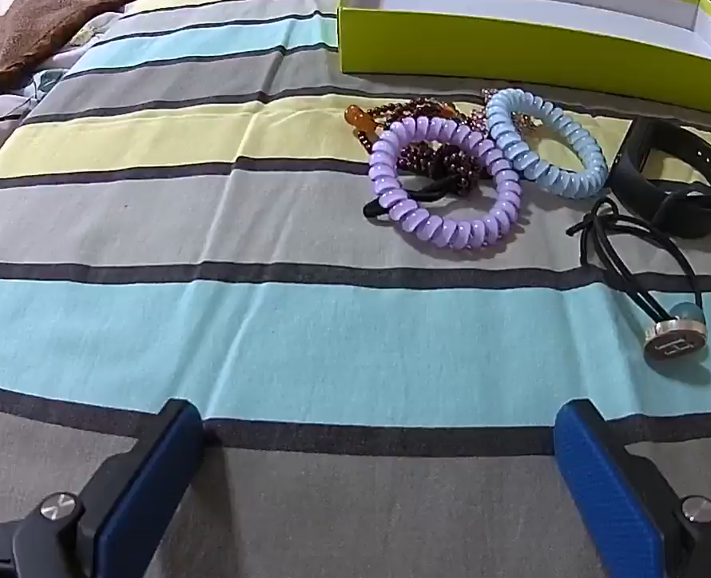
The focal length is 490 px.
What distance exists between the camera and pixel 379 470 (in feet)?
0.365

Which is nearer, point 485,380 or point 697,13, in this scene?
point 485,380

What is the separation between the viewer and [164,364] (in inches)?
5.15

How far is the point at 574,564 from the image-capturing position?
92 millimetres

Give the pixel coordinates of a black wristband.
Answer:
(675, 181)

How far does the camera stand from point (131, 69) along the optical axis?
0.815 feet

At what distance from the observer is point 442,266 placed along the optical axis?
14.9 cm

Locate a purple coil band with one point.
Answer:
[443,193]

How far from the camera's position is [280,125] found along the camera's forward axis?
197 millimetres

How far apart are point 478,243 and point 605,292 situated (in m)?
0.044

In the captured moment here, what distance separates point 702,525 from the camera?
6.1cm

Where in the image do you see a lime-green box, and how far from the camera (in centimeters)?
(543,53), 20.4 centimeters

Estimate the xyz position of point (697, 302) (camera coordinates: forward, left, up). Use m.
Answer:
(0.135, -0.113, -0.006)

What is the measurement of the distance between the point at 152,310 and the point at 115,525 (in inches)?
3.27

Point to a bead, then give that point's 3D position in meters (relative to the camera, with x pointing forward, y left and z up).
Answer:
(687,312), at (0.120, -0.097, -0.008)

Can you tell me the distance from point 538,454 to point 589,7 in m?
0.342

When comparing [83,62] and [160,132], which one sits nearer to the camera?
[160,132]

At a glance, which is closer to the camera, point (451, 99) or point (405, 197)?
point (405, 197)

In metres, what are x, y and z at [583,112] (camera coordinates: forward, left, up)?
(0.203, -0.107, 0.083)

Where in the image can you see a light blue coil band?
[547,144]

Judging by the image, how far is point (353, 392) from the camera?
0.408 ft

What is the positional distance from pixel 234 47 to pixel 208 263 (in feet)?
0.545
